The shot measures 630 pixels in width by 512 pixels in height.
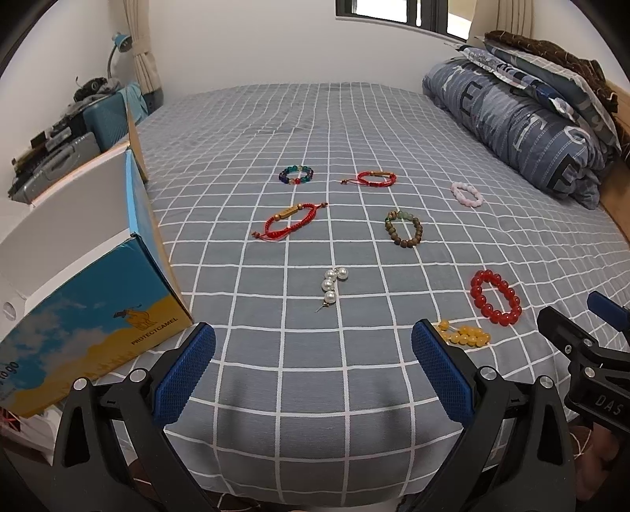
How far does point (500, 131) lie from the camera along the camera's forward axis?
51.0 centimetres

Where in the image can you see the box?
[98, 299]

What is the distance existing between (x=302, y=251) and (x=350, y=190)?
0.490ft

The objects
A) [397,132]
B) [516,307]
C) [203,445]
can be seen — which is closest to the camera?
[203,445]

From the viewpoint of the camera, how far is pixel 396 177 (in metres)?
0.397

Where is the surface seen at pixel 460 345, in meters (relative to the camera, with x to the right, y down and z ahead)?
(0.138, 0.080, 0.186)

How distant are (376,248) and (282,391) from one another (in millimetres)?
181

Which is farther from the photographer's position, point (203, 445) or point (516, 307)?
point (516, 307)

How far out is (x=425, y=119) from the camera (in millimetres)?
753

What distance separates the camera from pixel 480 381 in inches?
2.35

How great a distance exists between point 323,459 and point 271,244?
22.0cm

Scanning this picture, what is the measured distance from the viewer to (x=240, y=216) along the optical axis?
31.1 cm

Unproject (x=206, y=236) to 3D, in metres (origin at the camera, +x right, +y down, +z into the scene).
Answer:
(-0.134, -0.029, 0.283)

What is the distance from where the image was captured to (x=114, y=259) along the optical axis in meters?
0.119

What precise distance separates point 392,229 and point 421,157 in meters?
0.335

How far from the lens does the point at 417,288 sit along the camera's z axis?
232 millimetres

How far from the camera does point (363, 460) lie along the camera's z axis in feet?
0.408

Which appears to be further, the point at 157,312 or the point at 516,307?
the point at 516,307
